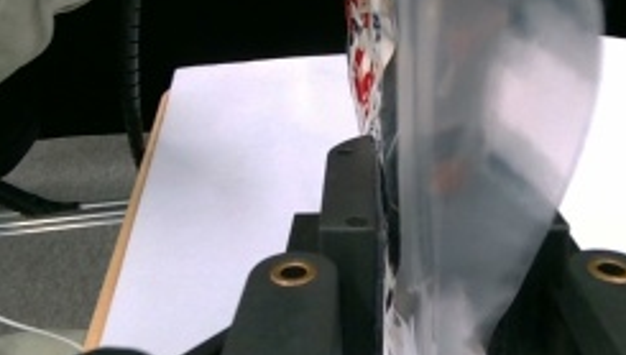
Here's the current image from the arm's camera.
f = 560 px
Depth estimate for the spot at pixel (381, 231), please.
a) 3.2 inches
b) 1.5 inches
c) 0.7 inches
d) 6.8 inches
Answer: a
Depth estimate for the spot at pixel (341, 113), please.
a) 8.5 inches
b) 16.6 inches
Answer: b
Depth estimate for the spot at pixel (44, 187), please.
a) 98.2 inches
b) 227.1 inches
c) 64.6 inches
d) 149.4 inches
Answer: c
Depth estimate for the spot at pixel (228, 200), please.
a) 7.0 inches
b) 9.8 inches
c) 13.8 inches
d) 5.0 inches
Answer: c
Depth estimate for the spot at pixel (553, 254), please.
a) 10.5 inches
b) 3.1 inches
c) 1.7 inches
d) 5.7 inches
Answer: b
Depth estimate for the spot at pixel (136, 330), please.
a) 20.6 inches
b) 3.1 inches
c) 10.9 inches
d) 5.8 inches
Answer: c
